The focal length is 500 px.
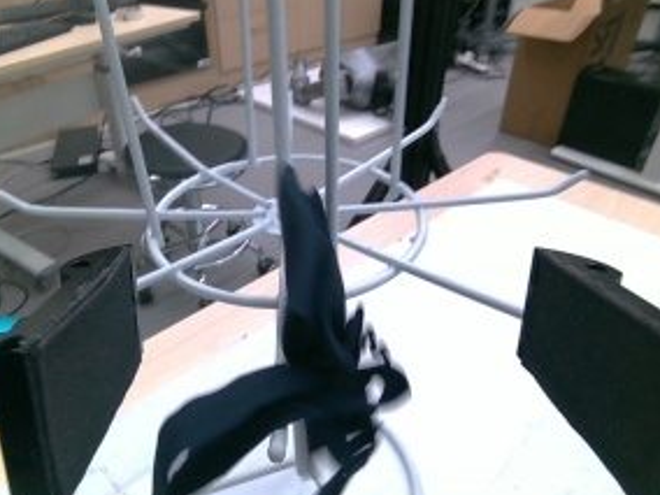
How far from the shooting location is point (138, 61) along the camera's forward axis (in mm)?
2629

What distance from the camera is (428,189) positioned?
668mm

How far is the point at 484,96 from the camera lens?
2.991 meters

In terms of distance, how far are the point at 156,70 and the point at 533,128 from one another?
197.8cm

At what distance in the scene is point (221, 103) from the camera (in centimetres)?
289.9

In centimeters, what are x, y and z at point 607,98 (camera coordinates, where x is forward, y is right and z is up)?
(206.0, 106.8, 57.7)

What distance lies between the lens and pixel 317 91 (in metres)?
2.655

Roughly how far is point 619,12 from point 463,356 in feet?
7.475

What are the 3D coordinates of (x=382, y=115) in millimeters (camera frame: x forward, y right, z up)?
(2596, 258, 672)

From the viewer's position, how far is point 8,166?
2075 millimetres

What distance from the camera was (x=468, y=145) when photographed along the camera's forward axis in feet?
7.892

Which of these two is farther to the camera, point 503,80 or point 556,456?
point 503,80

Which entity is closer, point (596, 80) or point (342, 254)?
point (342, 254)

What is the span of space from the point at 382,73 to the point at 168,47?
1.190m

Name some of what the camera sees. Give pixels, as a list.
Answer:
- dark cloth (300,366)

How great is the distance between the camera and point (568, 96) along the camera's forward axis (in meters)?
2.220

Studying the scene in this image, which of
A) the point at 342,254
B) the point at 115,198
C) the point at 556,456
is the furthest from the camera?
the point at 115,198

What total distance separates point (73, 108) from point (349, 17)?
2345 mm
